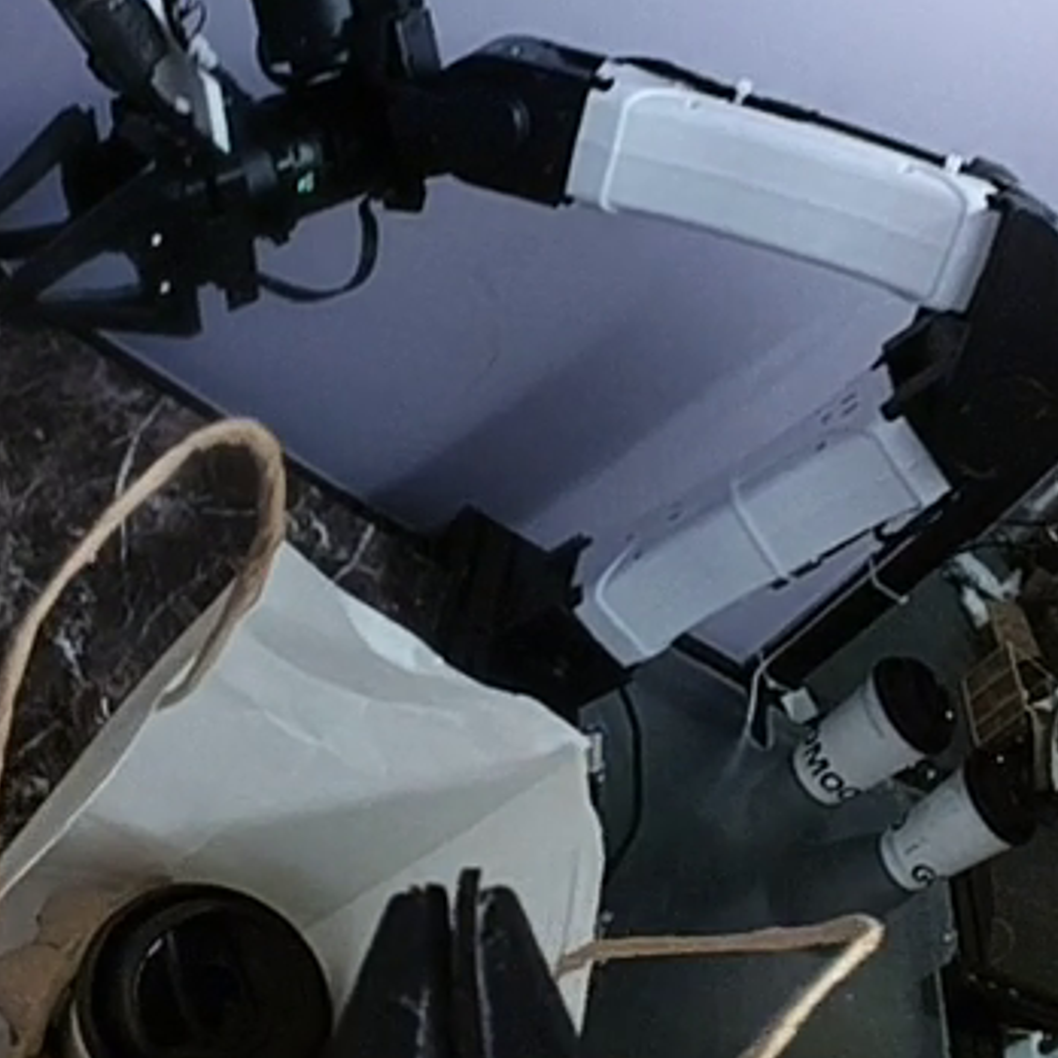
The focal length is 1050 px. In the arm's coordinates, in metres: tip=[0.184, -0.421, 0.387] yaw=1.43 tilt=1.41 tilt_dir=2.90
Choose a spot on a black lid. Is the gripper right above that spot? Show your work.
Black lid: at (199, 998)
Where the gripper would land: below the image
Error right in the image ~ 0.056 m
Error up in the image ~ 0.081 m
Image right, in the arm's axes = (cos(yaw), sin(yaw)) = (cos(1.43), sin(1.43)) = (0.140, 0.990)
Image up, in the arm's axes = (-sin(yaw), cos(yaw)) = (-0.990, 0.140)
Move = error right * image right + error up * image up = 0.056 * (0.140, 0.990) + 0.081 * (-0.990, 0.140) = (-0.072, 0.067) m
Target = tip + move = (0.184, -0.421) + (-0.072, 0.067) = (0.112, -0.354) m
Length of the move = sqrt((-0.072)**2 + 0.067**2) = 0.098 m
Lined up (within 0.02 m)? 0.098 >= 0.02, so no
